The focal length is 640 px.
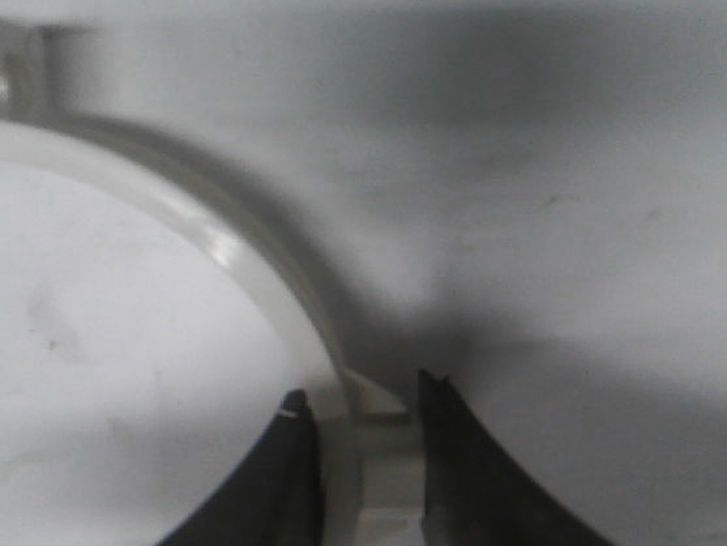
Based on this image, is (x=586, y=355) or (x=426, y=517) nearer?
(x=426, y=517)

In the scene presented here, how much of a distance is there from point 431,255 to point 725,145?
0.060 m

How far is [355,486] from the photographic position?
11.0cm

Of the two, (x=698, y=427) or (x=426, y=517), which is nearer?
(x=426, y=517)

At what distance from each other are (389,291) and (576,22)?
6.1 cm

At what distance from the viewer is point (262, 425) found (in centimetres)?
13.5

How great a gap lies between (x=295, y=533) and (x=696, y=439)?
96 millimetres

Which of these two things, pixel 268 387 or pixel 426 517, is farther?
pixel 268 387

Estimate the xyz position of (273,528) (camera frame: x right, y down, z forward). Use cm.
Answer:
(-1.0, 2.9, 7.3)

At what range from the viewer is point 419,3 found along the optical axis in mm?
118

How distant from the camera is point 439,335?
131mm

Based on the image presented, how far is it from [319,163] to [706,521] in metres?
0.114

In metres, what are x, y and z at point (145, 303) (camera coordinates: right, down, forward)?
(-0.043, 0.006, 0.128)

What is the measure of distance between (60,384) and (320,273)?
5.8 cm

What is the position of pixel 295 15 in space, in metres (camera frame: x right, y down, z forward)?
(-0.012, -0.047, 0.117)

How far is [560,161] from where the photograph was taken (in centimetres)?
12.4

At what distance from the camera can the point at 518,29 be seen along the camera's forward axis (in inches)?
4.69

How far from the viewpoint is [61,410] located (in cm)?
13.3

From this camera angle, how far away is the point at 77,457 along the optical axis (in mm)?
135

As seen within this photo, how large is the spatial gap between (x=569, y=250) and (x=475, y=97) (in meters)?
0.036

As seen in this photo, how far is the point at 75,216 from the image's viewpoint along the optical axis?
124 millimetres
